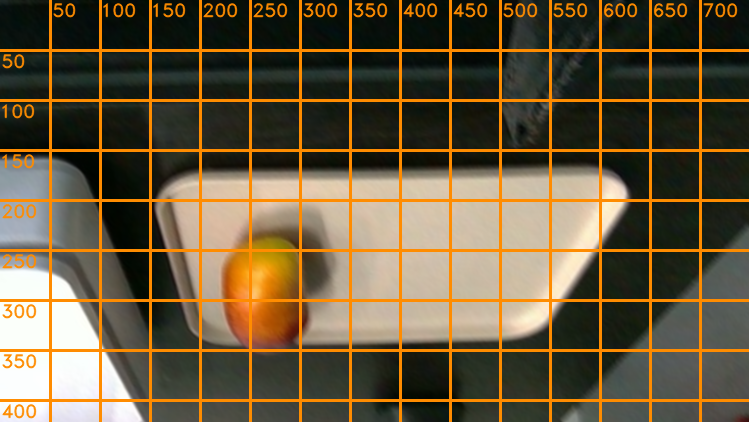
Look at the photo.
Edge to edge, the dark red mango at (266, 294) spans 5.7 centimeters.
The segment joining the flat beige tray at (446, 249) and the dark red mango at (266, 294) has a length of 14.0 centimeters.
